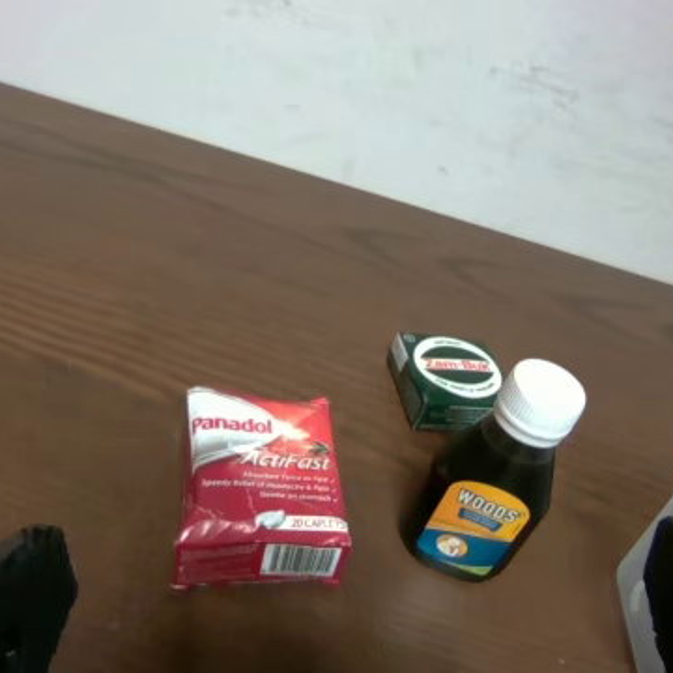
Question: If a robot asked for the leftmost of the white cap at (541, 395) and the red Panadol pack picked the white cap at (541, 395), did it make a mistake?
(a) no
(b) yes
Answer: b

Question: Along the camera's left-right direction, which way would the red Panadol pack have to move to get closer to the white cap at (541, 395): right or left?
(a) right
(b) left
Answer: a

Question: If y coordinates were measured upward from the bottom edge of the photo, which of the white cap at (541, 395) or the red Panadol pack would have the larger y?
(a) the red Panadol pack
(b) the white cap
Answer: b

